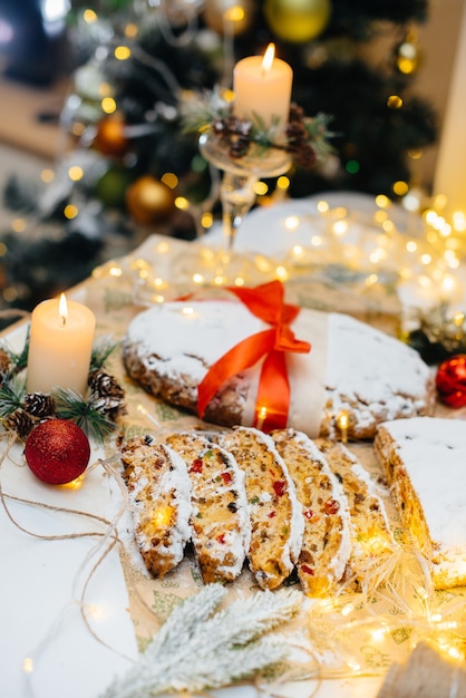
How long is the sliced stollen seen at <316, 512> in actual size? Reply in plain English. My estimate is 13.0 cm.
What's the end-to-end length of the lit white candle seen at <60, 346>? Reply in plain English. My estimate is 8.2 cm.
Longest side of the stollen cake seen at <313, 374> — how long? Reply in plain English. I'd say 28.9 cm.
For my lab report, what is the width of the stollen cake seen at <313, 374>? Reply in plain English. Around 11.6 cm, I'd say.
Before I pick it up, is the lit white candle seen at <60, 346> wider than 10 cm? (Y/N) N
Judging from the image, how far is the red ribbon seen at <255, 351> from the stollen cake seen at <313, 374>? Reply in plain English. Just about 5.8 cm.
